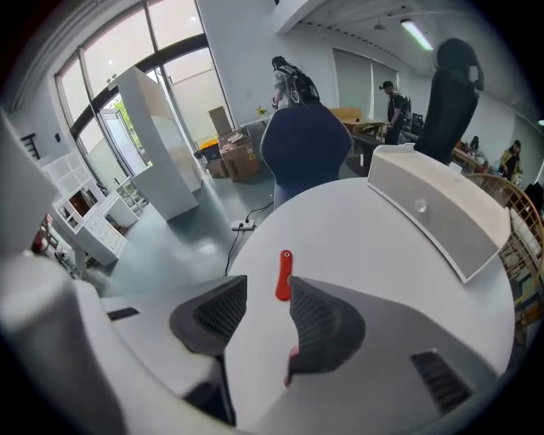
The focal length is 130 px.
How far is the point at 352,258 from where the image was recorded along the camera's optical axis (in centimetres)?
14.5

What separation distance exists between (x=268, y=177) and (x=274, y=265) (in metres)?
1.762

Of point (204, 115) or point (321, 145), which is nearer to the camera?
point (321, 145)

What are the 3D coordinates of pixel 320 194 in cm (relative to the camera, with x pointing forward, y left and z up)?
(25.0, -10.0, 4.4)

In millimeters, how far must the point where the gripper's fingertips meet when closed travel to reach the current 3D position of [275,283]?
49

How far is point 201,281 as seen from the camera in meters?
0.867

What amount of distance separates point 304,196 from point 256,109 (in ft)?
8.179

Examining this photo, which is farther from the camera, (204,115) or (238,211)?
(204,115)

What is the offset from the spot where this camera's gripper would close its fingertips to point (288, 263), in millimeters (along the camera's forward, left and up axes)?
(49, -29, -8)

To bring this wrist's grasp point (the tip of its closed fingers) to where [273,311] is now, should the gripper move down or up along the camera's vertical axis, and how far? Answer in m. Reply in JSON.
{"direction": "down", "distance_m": 0.051}

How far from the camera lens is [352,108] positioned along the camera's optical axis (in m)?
2.242

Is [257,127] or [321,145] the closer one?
[321,145]

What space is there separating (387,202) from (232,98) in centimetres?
263.1

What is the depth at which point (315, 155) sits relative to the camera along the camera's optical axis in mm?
615

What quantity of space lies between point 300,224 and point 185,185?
1.717 m

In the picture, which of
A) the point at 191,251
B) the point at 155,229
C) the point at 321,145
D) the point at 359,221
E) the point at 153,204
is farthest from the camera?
the point at 155,229

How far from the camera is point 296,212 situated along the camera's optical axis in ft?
0.741

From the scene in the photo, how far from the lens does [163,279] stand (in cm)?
91.5

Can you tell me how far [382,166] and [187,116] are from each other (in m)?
3.052

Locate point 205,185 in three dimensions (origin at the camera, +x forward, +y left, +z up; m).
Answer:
(2.113, 1.167, 0.534)

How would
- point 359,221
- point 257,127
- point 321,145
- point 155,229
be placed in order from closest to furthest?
point 359,221
point 321,145
point 155,229
point 257,127

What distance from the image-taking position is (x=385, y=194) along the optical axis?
0.190 m

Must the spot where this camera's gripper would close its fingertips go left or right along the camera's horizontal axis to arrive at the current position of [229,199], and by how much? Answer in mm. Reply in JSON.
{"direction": "left", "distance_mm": 517}

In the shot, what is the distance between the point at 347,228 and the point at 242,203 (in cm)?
137.3

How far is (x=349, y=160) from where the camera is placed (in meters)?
0.844

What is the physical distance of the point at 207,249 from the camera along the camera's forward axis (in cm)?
108.3

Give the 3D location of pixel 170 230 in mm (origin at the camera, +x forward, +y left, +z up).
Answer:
(1402, 1290, -194)
